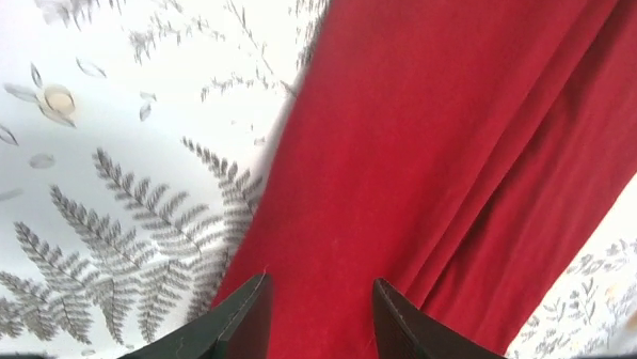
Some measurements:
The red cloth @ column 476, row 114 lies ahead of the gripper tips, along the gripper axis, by 8.0 centimeters.
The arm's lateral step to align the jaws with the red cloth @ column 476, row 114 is 7.0 centimeters to the right.
